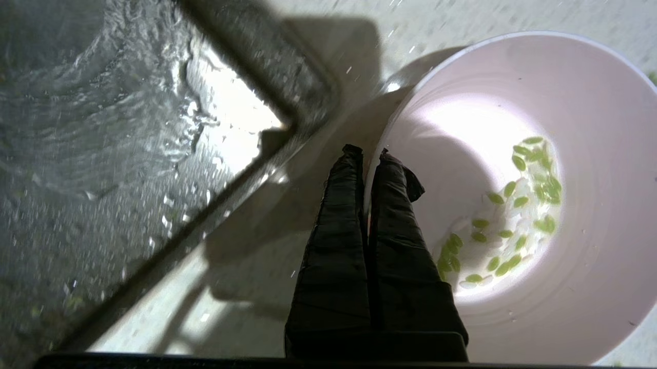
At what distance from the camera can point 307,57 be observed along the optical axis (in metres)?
0.154

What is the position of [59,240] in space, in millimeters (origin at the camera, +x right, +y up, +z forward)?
(-127, -23, 154)

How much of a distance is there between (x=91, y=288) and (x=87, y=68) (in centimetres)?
10.2

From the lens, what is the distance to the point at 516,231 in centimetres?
17.1

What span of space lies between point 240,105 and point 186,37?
3.7 cm

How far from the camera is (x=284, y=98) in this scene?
6.10 inches

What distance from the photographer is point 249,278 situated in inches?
6.28

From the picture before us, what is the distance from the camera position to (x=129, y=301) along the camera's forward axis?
155 millimetres

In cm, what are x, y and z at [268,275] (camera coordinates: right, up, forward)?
(-3.0, -4.1, 16.1)

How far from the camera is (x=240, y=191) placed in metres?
0.155

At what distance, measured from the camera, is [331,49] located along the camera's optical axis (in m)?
0.156

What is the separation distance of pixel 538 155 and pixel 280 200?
0.132 meters

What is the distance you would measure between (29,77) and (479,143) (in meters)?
0.209

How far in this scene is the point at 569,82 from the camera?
142 mm

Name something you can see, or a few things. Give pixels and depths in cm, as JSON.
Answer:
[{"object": "bowl", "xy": [590, 102], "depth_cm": 14.6}]
